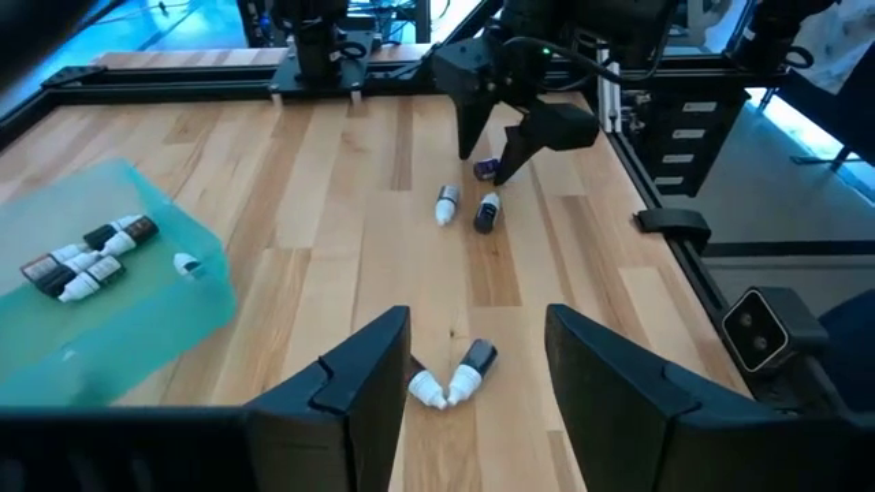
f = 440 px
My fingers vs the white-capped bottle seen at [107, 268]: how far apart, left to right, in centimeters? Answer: left by 28.7 centimeters
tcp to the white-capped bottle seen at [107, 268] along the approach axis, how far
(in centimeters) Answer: 23.9 centimeters
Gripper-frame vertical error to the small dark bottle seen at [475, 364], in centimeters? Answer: down by 11.5 centimeters
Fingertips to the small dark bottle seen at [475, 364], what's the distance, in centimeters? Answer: 19.3 centimeters
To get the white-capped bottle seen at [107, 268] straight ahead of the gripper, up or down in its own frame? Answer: down
